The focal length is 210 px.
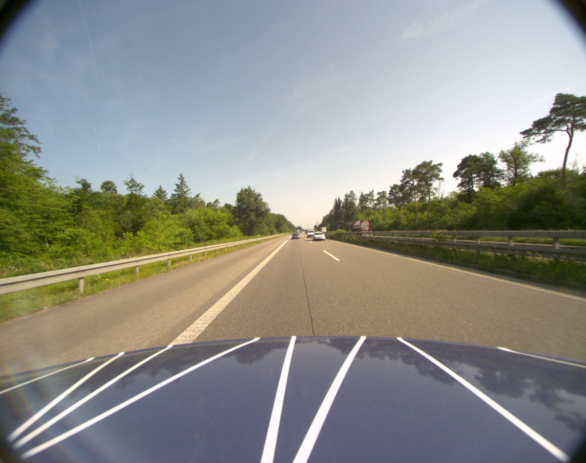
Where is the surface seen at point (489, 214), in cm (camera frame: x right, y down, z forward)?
(3325, -331, 3499)

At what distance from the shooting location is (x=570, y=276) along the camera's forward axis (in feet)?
17.2

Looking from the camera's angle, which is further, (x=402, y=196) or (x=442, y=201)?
(x=442, y=201)

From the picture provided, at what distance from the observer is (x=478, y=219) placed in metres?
37.7

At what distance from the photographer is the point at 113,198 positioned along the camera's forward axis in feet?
148

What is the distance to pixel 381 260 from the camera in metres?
10.9

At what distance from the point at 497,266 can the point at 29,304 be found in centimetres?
1351

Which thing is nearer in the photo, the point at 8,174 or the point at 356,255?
the point at 356,255

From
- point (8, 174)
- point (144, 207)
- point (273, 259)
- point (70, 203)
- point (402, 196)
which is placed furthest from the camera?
point (402, 196)

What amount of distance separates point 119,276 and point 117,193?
55.0m

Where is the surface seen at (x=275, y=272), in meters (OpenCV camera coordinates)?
(-0.76, 1.62, 8.56)

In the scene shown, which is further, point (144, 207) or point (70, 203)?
point (144, 207)

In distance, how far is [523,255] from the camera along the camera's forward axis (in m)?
6.86

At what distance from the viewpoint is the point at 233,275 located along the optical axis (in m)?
8.39

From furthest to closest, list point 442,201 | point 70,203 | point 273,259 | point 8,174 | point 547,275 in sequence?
point 442,201, point 70,203, point 8,174, point 273,259, point 547,275

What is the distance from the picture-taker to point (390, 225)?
70.6 m

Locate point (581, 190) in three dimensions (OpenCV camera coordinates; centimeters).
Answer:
(3223, -484, 2311)

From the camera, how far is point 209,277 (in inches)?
316

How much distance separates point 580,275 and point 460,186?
6199 cm

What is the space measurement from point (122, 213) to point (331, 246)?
52.7m

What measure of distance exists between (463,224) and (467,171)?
1893cm

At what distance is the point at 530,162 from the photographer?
45150 mm

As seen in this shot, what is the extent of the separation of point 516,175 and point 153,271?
72.7 m
